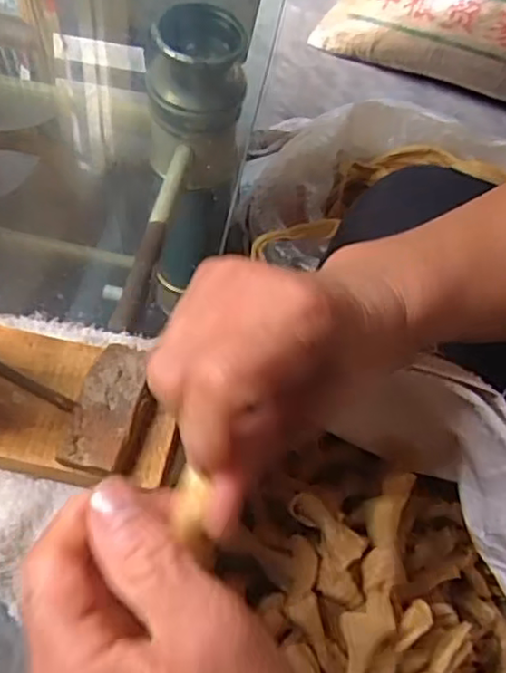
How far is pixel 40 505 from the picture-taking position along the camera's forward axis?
301 millimetres

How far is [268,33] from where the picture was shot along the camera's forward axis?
3.937ft

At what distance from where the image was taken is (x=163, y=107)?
52.2 cm

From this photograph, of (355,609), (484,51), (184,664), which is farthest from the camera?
(484,51)

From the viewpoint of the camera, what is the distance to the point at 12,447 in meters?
0.294

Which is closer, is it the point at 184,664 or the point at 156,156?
the point at 184,664

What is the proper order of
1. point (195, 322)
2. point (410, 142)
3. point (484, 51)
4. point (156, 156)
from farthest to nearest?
point (484, 51) > point (410, 142) > point (156, 156) > point (195, 322)

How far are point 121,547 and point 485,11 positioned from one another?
106.8 centimetres

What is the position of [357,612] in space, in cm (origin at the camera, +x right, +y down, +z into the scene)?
(5.8, 15.1, 39.8)

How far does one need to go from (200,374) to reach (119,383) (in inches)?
3.54

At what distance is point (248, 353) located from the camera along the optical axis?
22.0 cm

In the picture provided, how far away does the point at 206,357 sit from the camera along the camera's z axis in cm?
22.4

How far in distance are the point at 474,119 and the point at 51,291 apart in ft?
2.634

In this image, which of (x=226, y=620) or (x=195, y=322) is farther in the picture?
(x=195, y=322)

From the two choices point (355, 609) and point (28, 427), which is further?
point (355, 609)

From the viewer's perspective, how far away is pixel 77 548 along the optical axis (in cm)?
21.9

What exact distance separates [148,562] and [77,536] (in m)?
0.029

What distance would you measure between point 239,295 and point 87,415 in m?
0.095

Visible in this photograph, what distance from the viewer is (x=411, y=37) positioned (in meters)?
1.082

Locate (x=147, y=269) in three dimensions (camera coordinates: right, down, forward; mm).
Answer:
(-77, -50, 489)

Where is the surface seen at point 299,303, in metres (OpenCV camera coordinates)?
(0.016, -0.012, 0.233)

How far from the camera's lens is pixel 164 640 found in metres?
0.194

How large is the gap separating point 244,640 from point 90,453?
115mm
